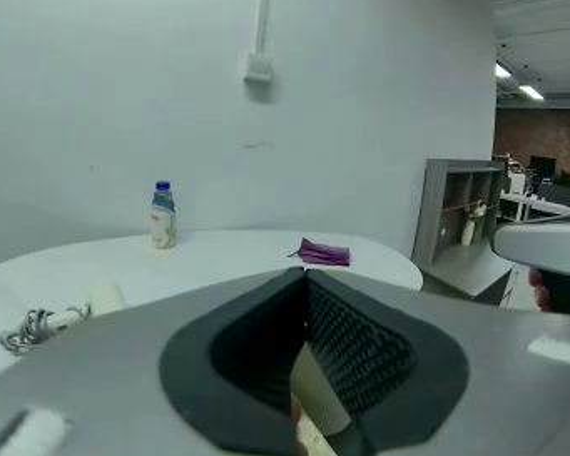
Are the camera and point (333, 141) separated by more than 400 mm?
yes

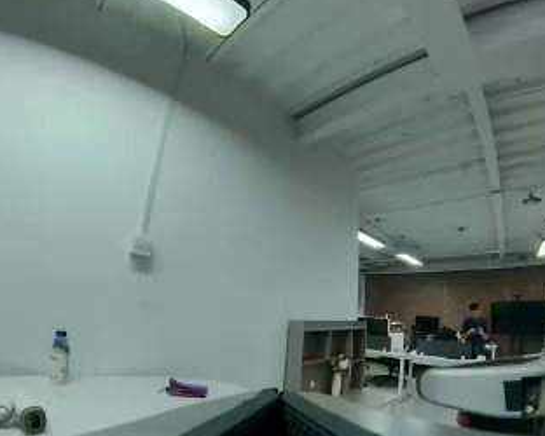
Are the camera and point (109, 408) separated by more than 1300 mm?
no

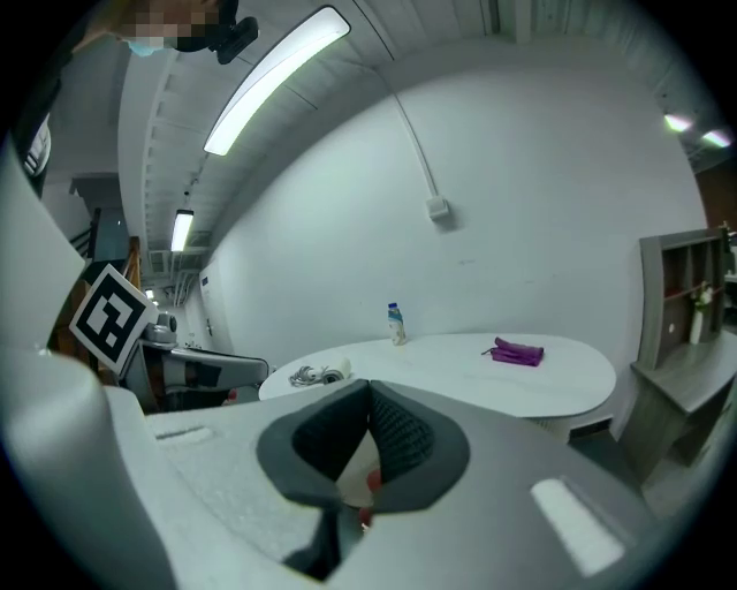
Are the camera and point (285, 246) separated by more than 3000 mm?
no

